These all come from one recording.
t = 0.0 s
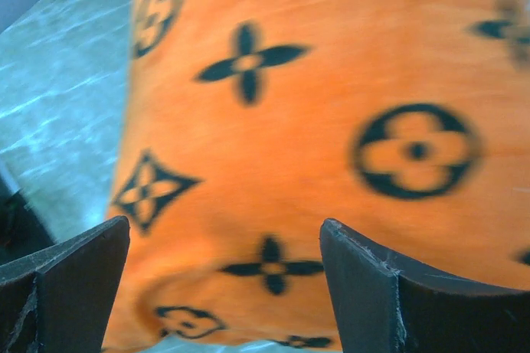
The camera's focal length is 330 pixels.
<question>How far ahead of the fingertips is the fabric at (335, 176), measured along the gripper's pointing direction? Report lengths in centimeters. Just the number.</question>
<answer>3.7</answer>
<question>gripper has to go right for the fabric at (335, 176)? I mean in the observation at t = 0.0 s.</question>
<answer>Yes.</answer>
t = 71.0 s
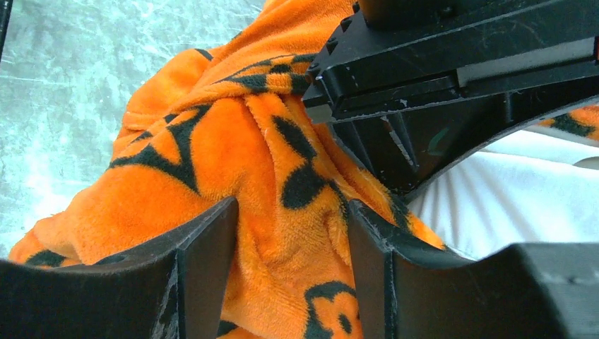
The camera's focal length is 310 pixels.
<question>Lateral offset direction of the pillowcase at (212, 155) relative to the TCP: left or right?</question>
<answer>left</answer>
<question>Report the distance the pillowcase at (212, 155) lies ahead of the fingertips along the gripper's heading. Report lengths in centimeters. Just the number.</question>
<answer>1.5</answer>
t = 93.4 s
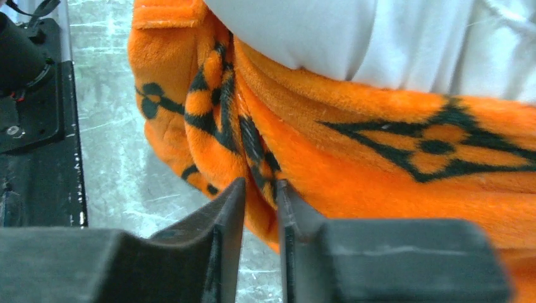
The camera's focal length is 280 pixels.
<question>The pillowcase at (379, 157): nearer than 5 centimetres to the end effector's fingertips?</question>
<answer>No.</answer>
